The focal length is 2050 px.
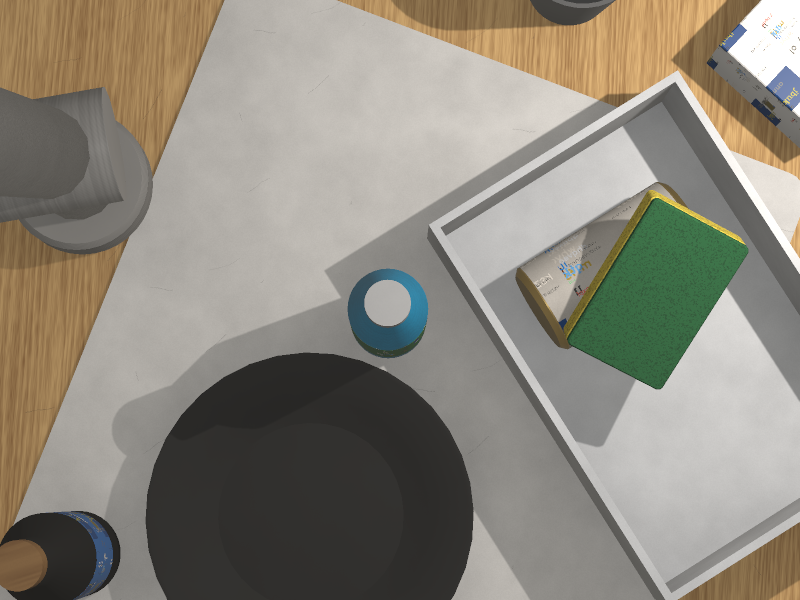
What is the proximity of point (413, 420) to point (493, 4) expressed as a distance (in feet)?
1.005

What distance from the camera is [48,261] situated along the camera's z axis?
1456 mm

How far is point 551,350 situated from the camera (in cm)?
144.6

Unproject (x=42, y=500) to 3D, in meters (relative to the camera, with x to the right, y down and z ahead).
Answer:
(-0.251, 0.141, 1.438)

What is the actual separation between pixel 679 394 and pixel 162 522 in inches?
14.68

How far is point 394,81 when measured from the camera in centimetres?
146.6

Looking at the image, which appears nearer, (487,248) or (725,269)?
(725,269)

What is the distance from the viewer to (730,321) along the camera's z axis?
144.8cm

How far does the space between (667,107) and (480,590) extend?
367 mm

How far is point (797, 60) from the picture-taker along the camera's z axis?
1.407 m

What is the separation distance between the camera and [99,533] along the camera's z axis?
4.470 ft

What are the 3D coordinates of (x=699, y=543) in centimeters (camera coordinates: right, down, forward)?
(21.0, 17.1, 143.3)

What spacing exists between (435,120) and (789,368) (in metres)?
0.307

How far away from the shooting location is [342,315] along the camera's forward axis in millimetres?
1451

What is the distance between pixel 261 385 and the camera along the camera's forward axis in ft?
4.685
